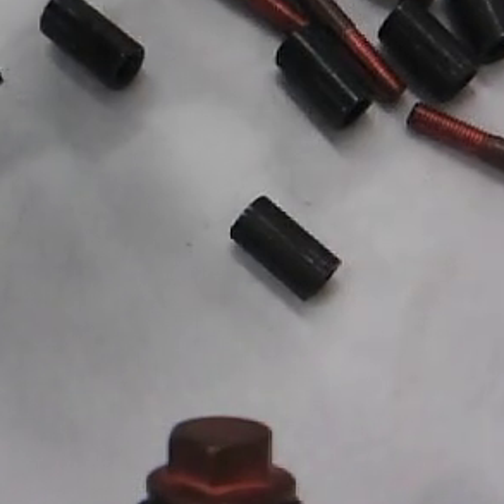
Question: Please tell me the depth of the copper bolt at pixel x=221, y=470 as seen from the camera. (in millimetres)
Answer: 104 mm

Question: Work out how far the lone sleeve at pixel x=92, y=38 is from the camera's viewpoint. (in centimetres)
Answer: 28.5 cm

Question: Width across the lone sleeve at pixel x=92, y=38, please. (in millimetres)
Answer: 17 mm

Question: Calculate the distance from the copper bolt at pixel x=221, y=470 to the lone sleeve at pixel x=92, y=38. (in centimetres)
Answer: 21.5 cm

